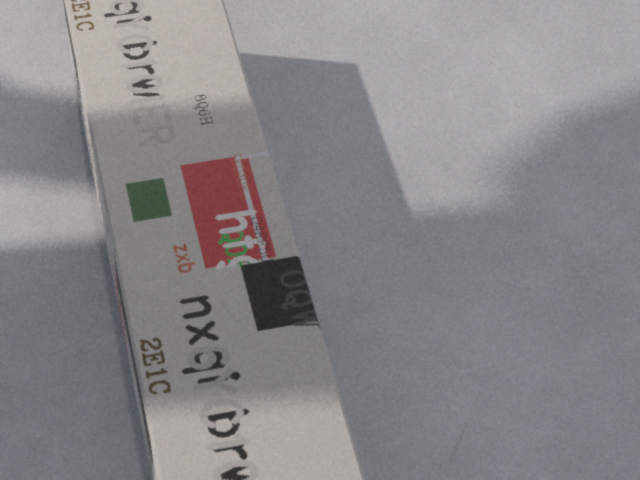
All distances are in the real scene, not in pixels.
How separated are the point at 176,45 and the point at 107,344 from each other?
0.290 feet

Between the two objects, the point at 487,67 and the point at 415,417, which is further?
the point at 487,67

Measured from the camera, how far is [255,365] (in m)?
0.385

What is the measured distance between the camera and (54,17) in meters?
0.523

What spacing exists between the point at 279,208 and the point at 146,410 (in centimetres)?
7.0

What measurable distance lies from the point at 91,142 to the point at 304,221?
6.7 centimetres

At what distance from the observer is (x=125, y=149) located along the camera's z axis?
432 mm

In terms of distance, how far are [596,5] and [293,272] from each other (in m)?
0.180

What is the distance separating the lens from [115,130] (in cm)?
43.7

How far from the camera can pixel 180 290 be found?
0.400m

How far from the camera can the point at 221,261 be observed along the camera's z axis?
407 millimetres

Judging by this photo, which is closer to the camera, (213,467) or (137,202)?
(213,467)

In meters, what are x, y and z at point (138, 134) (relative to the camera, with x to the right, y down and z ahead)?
(-0.049, -0.028, 0.436)

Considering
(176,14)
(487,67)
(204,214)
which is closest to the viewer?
(204,214)

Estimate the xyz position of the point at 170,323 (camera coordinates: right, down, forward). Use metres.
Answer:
(-0.036, 0.020, 0.393)

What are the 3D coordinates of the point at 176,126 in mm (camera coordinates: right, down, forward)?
(-39, -31, 438)

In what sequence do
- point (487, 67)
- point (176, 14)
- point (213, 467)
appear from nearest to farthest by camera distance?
point (213, 467) < point (176, 14) < point (487, 67)

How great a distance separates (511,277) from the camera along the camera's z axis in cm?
45.3

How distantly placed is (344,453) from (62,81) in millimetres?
187

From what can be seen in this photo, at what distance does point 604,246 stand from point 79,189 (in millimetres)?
153

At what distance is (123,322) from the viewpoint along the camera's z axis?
424 mm

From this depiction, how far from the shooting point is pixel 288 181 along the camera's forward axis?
1.562 ft
